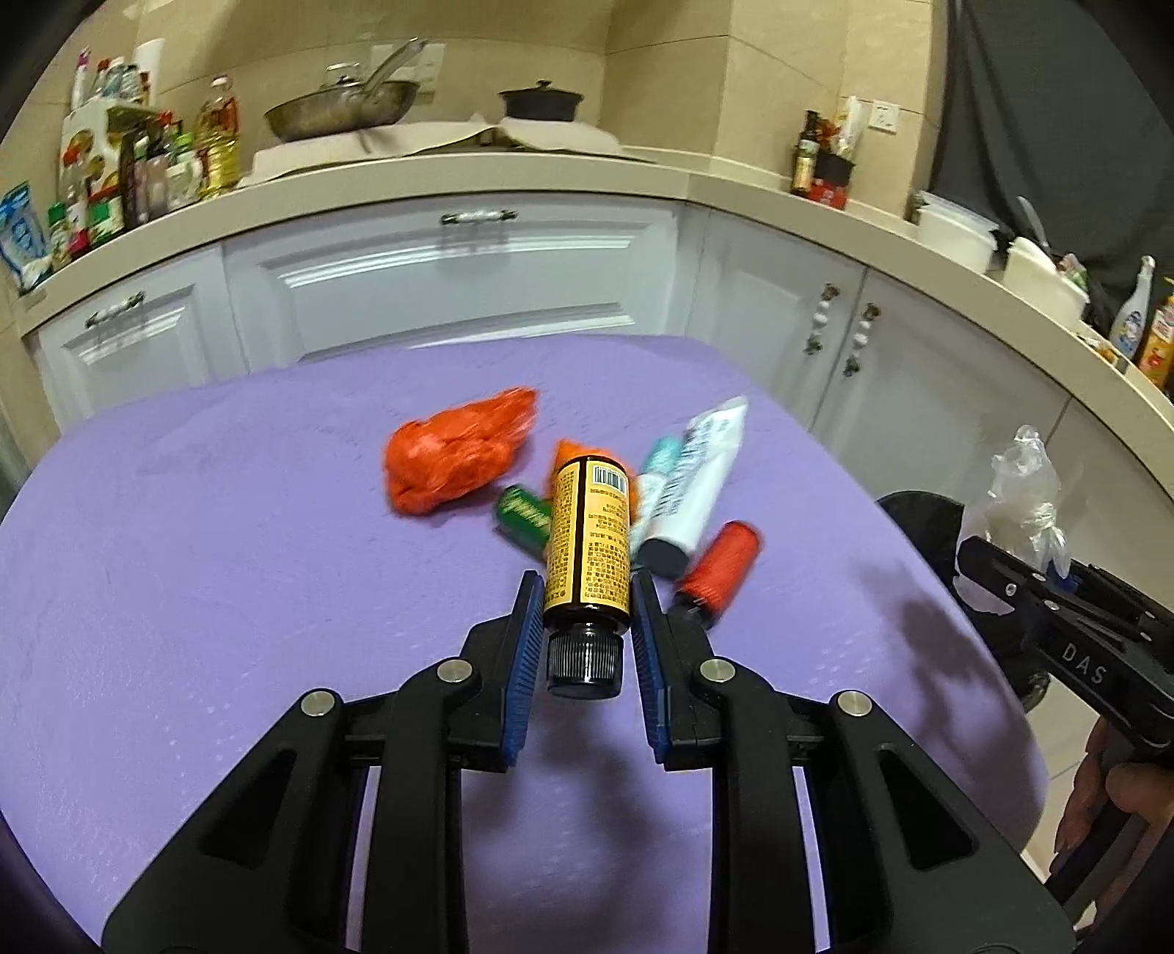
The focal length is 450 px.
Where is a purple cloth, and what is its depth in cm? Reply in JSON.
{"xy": [205, 555], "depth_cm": 18.2}
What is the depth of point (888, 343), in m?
0.517
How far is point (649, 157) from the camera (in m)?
0.914
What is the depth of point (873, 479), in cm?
60.0
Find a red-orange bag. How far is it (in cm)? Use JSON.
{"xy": [438, 459], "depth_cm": 21.3}
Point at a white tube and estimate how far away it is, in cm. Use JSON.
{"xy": [687, 501], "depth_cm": 21.2}
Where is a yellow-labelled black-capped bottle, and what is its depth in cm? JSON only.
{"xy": [585, 614], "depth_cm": 11.0}
